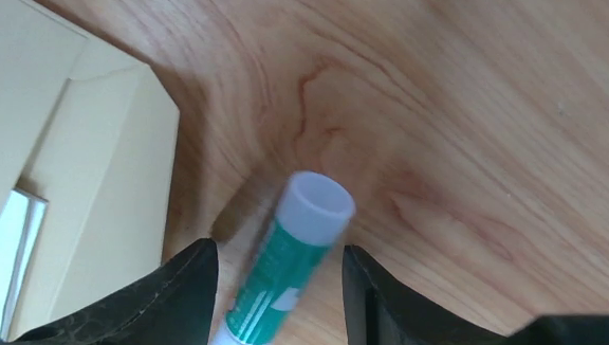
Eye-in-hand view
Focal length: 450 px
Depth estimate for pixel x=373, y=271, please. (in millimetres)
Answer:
111 millimetres
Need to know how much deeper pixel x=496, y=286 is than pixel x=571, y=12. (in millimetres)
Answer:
42 millimetres
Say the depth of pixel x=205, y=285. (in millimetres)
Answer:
130 millimetres
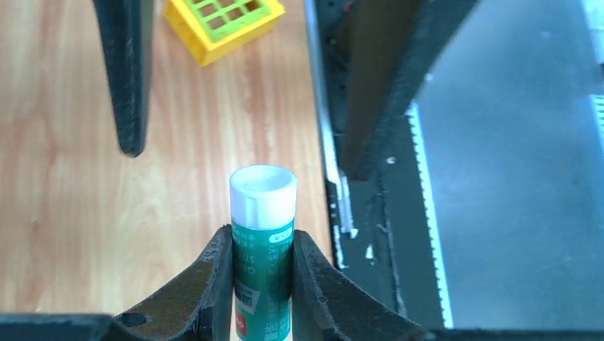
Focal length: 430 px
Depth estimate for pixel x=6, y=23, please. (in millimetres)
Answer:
343 millimetres
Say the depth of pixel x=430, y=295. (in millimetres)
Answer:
457 millimetres
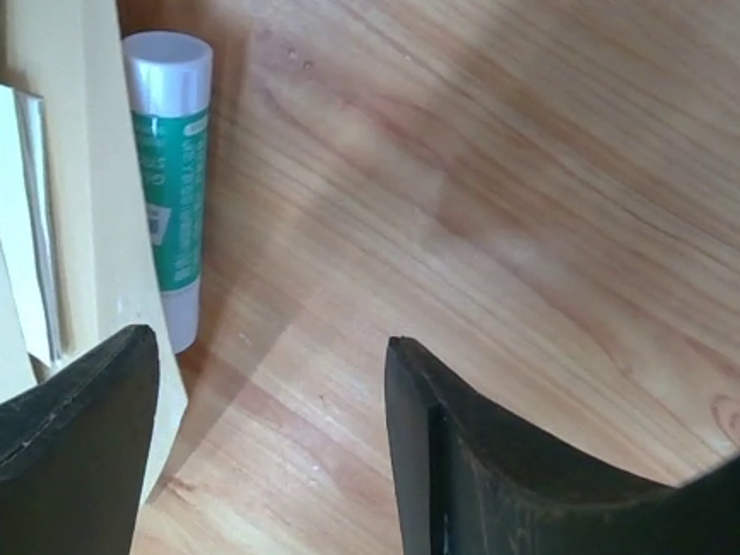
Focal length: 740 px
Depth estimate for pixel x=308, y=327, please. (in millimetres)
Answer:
195 millimetres
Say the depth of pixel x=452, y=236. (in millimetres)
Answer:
167 millimetres
